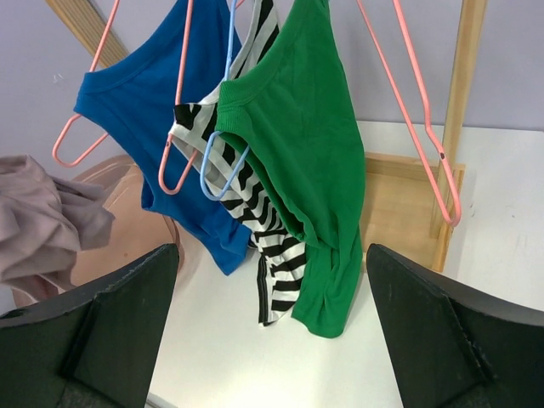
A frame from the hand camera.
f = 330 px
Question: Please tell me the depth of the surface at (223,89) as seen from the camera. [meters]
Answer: about 0.281m

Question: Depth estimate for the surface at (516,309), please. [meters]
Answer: about 0.076m

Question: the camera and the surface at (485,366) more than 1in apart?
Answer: yep

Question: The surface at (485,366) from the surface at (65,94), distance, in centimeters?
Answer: about 98.6cm

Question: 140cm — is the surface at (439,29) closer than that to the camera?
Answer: yep

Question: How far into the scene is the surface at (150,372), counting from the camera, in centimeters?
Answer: about 11.7cm

